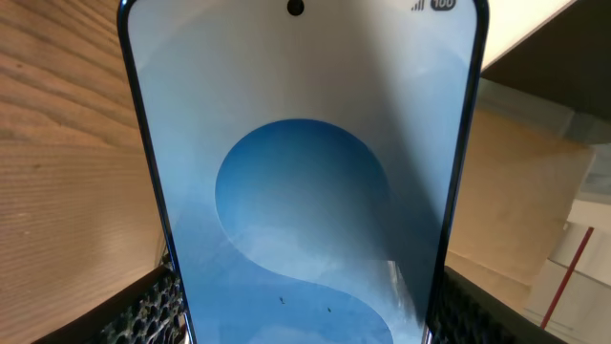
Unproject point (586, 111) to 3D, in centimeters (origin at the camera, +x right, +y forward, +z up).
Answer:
(74.2, 81.6, 16.2)

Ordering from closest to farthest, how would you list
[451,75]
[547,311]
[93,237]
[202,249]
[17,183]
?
[451,75]
[202,249]
[17,183]
[93,237]
[547,311]

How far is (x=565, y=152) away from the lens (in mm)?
815

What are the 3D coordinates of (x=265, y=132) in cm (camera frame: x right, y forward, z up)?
(-1.0, 7.3, 0.9)

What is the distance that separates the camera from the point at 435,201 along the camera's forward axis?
0.254 feet

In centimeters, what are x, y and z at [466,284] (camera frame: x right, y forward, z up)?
(4.0, 7.9, -2.9)

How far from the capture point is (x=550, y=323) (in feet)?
7.979

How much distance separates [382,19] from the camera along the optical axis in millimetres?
63

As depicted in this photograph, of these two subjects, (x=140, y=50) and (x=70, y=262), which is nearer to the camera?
(x=140, y=50)

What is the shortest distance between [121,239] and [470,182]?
0.854 metres

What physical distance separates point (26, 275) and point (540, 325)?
323.9 cm

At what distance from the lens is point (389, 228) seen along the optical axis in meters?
0.081

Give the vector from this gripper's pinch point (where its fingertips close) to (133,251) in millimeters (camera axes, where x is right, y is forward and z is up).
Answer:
(-201, 261, -58)

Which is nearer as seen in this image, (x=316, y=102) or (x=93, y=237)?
(x=316, y=102)

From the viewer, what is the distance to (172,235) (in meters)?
0.085

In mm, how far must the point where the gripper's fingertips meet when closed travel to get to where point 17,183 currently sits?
216

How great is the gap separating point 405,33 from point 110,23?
0.233 metres

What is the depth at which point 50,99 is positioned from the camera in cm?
19.7

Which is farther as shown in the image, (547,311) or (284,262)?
(547,311)

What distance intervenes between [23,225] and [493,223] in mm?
965

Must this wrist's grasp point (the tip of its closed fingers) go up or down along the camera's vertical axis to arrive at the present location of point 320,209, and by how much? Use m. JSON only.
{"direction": "up", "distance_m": 0.024}

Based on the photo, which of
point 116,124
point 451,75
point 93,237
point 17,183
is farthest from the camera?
point 93,237

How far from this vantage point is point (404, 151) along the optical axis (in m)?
0.073

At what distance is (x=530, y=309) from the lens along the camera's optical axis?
2.480 meters

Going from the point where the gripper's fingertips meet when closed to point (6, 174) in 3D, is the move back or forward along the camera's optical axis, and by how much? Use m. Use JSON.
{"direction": "forward", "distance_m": 0.095}

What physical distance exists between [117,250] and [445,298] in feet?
1.136

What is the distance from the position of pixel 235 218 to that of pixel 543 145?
0.995 meters
